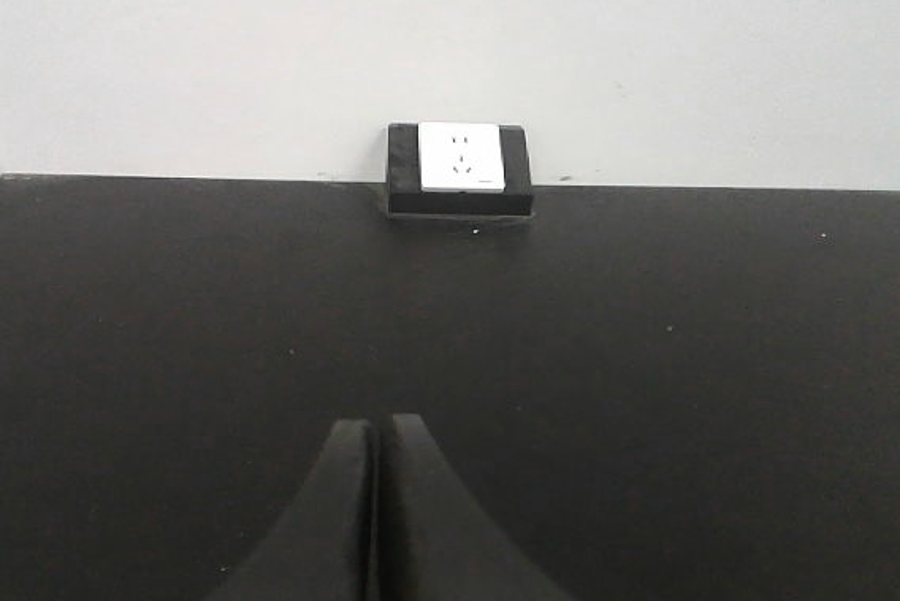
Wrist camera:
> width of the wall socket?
The real width of the wall socket is roughly 3.4 in.
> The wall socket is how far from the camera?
The range from the camera to the wall socket is 31.7 in.
